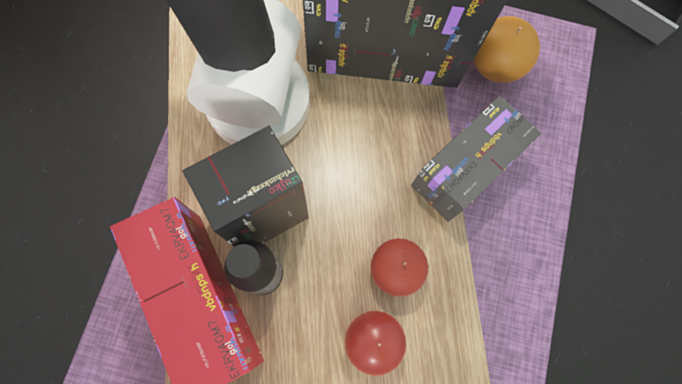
<question>Not the pixel distance, the real one: how far is the bottle @ (253, 268) from point (604, 131) in centimeters? A rough figure will do.</question>
<answer>135cm</answer>
<question>How much distance separates the camera from the box @ (186, 297) in centimeters? A rough figure will do.</question>
<answer>44cm</answer>
<question>Say the depth of the bottle @ (253, 268). Use centimeters. A rough figure will do.</question>
<answer>42cm</answer>
<question>Camera-wise, point (20, 326) or point (248, 316), which is closer?</question>
<answer>point (248, 316)</answer>
<question>What distance separates point (23, 318) from the camera in centimeters? A rough figure will do.</question>
<answer>122cm</answer>
